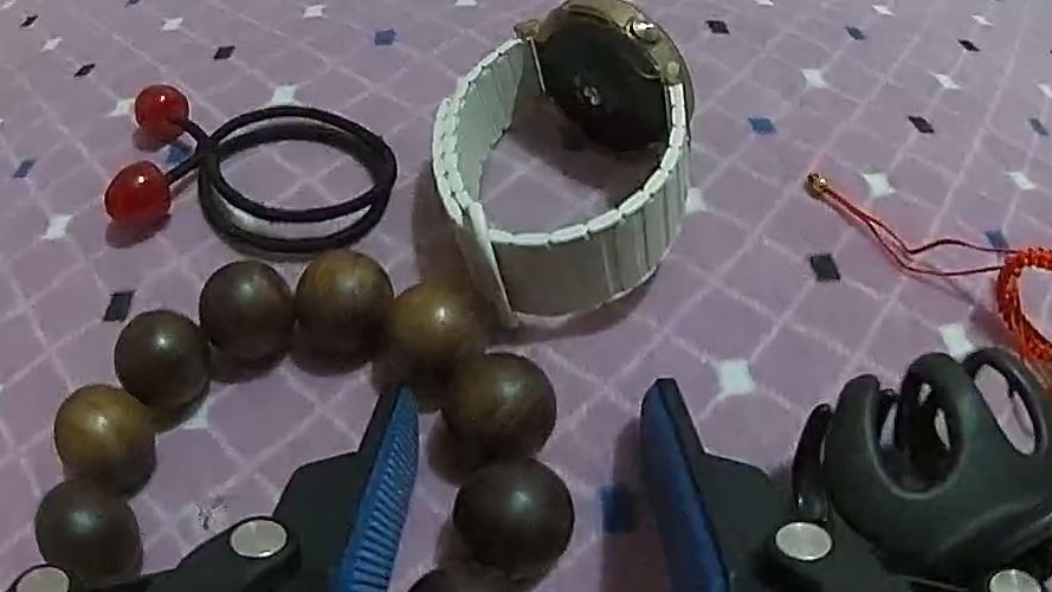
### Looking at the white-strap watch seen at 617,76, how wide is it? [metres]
Something like 0.053 metres.

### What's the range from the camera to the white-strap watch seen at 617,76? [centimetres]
The camera is 16.4 centimetres from the white-strap watch seen at 617,76.

